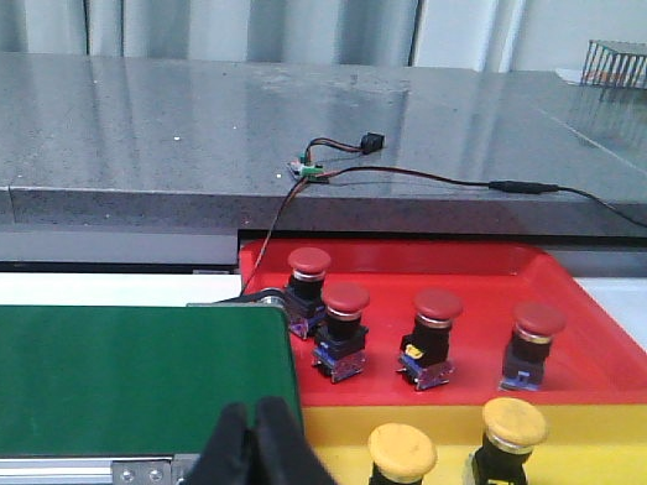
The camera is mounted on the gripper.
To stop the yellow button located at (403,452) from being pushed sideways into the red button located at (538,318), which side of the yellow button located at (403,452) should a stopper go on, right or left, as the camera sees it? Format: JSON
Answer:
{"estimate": "right"}
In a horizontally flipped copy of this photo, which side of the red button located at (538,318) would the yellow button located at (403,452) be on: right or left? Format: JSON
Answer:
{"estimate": "right"}
